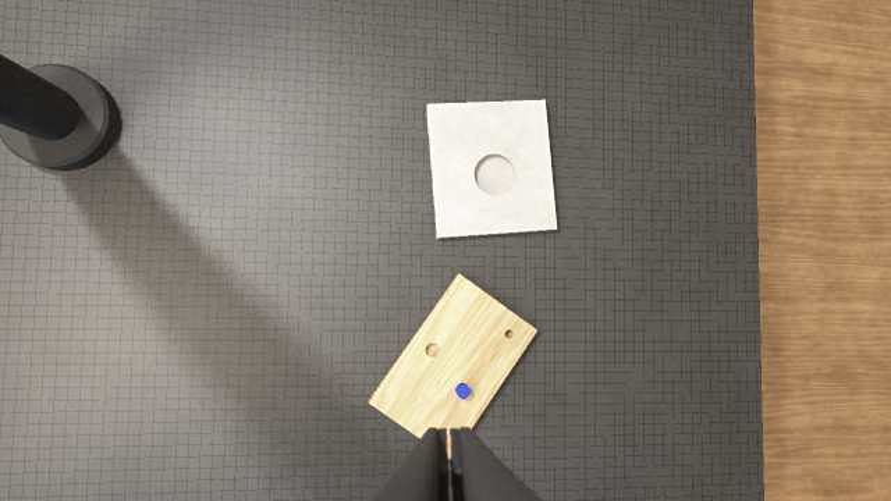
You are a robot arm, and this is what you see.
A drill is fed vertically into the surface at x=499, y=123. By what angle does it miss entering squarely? roughly 0°
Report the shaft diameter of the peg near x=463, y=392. roughly 1.3 cm
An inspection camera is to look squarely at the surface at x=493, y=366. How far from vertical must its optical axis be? roughly 0°
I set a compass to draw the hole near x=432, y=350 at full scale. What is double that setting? roughly 1.3 cm
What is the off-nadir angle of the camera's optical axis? roughly 8°
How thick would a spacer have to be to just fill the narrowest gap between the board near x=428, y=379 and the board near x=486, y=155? roughly 3.5 cm
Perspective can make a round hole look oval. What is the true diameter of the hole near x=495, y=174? roughly 4.1 cm
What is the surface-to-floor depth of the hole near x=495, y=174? roughly 0.8 cm
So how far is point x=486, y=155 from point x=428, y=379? roughly 21.8 cm
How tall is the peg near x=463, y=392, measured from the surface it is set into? roughly 0.9 cm
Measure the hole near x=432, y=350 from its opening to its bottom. roughly 0.7 cm
